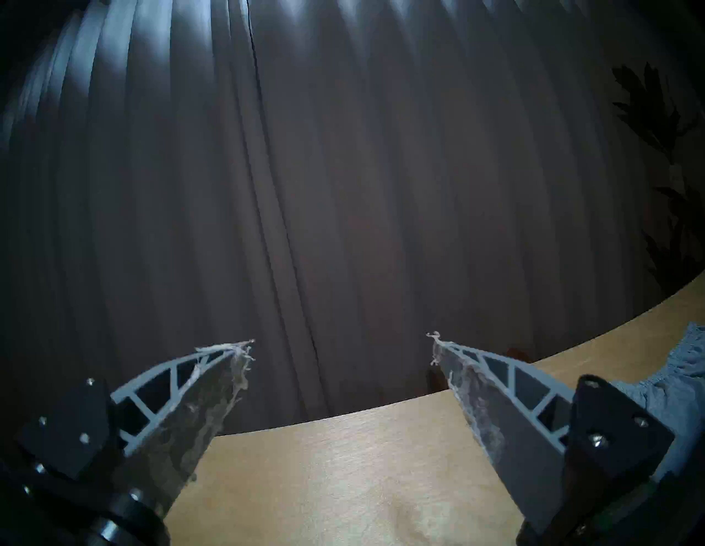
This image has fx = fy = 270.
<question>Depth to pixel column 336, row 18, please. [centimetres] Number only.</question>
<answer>93.8</answer>
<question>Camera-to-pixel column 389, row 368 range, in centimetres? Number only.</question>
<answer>101.0</answer>
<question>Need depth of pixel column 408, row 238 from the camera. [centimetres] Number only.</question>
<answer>99.0</answer>
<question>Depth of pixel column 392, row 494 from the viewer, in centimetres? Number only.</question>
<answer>21.8</answer>
